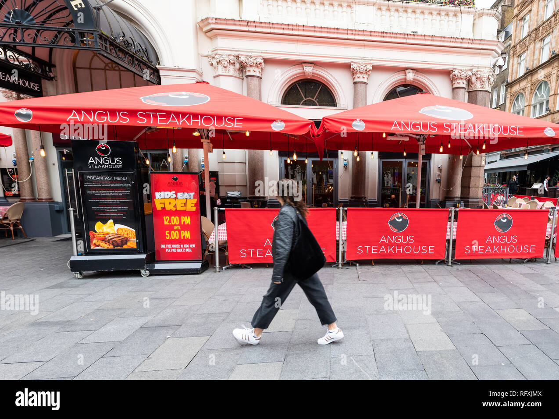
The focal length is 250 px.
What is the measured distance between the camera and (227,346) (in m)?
2.78

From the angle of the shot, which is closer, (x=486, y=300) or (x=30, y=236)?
(x=486, y=300)

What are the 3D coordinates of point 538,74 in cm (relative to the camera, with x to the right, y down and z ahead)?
(2442, -1270, 2356)

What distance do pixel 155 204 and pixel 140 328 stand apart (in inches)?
102

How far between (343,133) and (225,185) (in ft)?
17.7

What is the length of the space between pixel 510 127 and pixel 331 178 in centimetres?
636

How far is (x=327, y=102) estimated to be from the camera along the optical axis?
1067cm

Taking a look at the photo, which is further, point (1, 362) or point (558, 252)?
point (558, 252)

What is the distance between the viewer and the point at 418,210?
5.26 metres

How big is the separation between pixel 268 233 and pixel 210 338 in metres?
2.54

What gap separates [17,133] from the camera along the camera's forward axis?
8485 mm

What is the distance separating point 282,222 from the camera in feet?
8.43

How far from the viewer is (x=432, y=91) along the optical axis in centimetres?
1072

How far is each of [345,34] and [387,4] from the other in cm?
227

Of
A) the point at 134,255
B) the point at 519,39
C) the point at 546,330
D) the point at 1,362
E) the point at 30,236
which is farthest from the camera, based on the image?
the point at 519,39

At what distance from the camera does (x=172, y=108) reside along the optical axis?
14.3 feet

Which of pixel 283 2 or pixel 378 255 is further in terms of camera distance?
pixel 283 2

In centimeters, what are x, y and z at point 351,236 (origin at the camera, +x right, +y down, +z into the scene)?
(154, 57, 533)

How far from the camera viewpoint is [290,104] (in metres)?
10.5

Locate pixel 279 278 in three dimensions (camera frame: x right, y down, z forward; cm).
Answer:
(0, 71, 256)

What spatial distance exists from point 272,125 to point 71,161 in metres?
8.69

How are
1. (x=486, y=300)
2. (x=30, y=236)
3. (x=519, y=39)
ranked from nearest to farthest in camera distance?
(x=486, y=300)
(x=30, y=236)
(x=519, y=39)

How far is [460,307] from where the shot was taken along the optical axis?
3.65m
